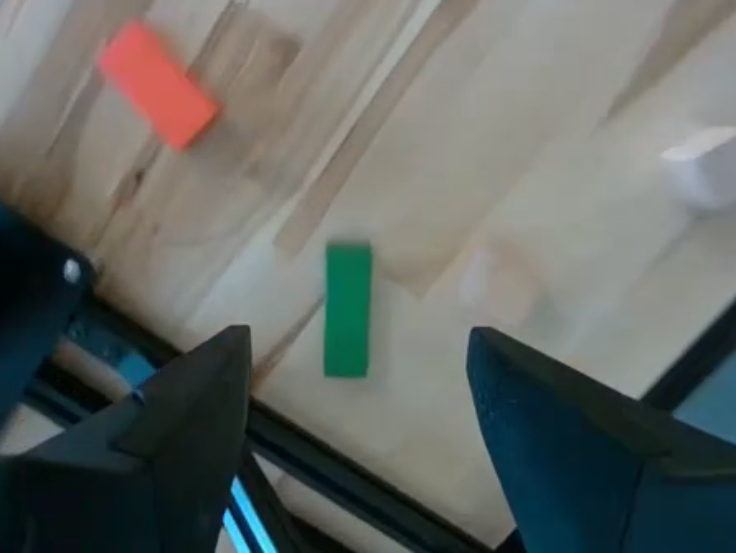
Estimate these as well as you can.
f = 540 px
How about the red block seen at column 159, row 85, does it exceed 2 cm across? yes
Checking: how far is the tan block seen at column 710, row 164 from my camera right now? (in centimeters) 25.4 cm
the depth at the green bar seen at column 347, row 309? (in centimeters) 29.8 cm
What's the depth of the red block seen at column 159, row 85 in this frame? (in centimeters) 26.5 cm
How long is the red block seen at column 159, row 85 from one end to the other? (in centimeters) 6.5 cm
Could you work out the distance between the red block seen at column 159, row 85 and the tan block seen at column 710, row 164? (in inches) 10.7 in
